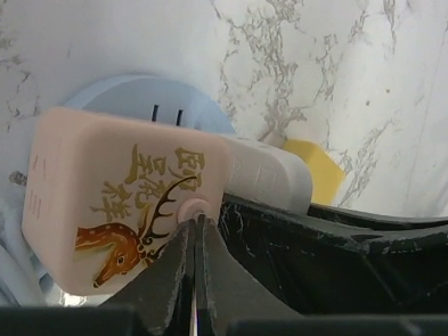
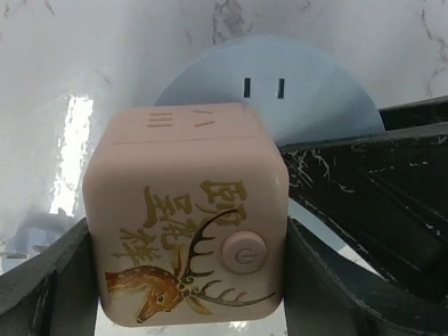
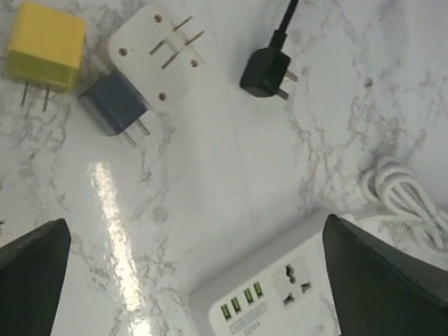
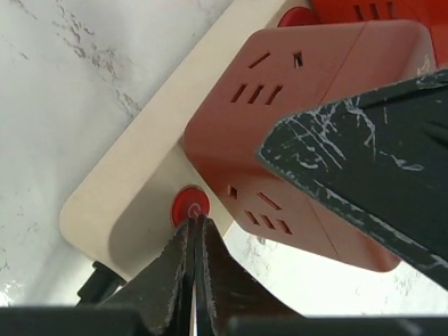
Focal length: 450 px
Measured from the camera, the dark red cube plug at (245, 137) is 4.8 inches away.
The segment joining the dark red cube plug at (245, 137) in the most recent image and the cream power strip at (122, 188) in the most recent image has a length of 1.7 inches.
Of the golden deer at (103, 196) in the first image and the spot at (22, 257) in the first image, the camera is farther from the spot at (22, 257) in the first image.
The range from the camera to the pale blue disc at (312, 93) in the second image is 6.8 inches.
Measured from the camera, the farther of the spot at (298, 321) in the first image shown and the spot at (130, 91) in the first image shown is the spot at (130, 91) in the first image shown.
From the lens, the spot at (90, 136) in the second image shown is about 9.5 inches away.
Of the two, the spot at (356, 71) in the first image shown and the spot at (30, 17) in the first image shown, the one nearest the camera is the spot at (30, 17) in the first image shown.
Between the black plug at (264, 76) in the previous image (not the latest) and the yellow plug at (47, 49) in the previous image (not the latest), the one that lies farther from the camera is the black plug.
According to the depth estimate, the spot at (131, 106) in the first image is 8.0 inches from the camera.
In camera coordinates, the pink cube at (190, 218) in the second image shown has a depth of 4.7 inches.
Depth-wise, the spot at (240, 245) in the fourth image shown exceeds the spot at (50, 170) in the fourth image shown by 2.8 inches.
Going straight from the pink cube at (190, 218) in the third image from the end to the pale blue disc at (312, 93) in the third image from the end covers 3.2 inches.
